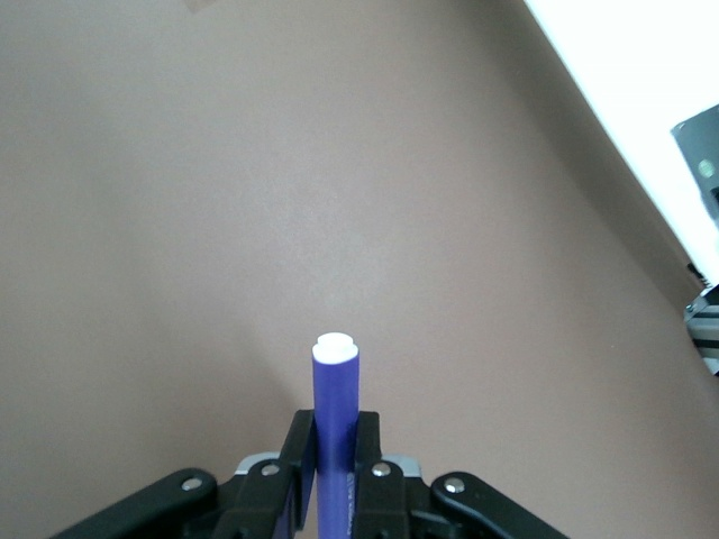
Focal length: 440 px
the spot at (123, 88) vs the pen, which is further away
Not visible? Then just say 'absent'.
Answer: The spot at (123, 88)
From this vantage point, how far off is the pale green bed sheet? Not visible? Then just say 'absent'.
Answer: absent
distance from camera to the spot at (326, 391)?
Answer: 14.4 cm
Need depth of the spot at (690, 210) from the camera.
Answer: 44.8 cm
